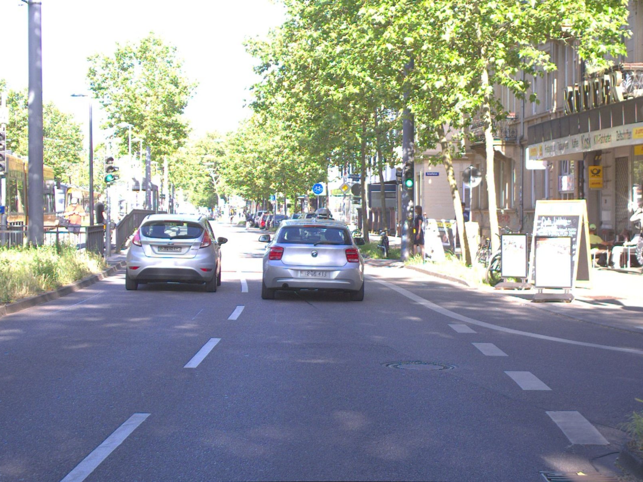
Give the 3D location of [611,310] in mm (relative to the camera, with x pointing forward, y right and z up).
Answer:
(22721, 4781, -1140)

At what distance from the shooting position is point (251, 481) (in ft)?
26.0

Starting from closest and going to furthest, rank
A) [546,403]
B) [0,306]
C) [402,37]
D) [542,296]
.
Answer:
1. [546,403]
2. [0,306]
3. [542,296]
4. [402,37]

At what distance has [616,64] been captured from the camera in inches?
1492

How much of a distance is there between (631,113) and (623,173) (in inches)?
276

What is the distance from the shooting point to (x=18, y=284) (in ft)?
69.2

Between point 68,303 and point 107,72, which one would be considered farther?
point 107,72

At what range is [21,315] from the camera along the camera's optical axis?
62.9 ft

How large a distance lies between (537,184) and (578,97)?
1217 centimetres

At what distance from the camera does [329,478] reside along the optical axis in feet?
26.4

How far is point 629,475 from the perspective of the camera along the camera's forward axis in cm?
827

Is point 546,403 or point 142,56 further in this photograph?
point 142,56

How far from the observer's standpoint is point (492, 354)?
15409 millimetres

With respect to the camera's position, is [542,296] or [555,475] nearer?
[555,475]

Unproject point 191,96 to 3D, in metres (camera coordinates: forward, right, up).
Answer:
(70.21, -6.64, 7.31)

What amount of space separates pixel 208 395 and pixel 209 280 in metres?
13.2

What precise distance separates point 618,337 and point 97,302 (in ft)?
28.4

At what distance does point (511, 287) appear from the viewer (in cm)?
2834

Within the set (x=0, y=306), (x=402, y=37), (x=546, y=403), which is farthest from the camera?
(x=402, y=37)

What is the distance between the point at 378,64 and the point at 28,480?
80.8 ft

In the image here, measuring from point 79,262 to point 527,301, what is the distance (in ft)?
28.7

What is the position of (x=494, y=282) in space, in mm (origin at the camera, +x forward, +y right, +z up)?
(30251, 3794, -919)

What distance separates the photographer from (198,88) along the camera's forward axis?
69.8m
